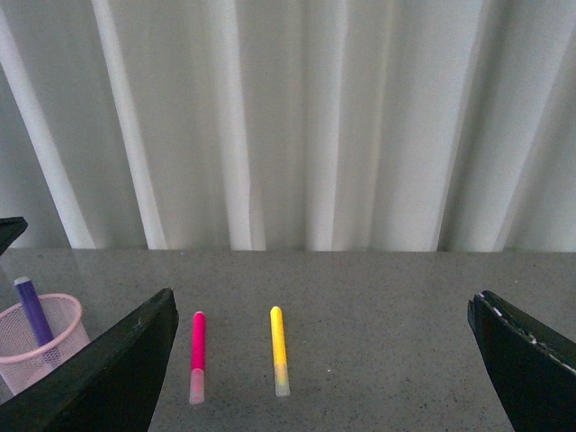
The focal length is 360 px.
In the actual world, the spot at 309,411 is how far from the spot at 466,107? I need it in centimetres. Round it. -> 46 cm
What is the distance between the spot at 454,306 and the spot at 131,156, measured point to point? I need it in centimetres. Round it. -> 54 cm
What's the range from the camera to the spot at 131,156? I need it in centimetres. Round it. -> 56 cm
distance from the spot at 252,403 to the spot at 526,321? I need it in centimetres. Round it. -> 36 cm
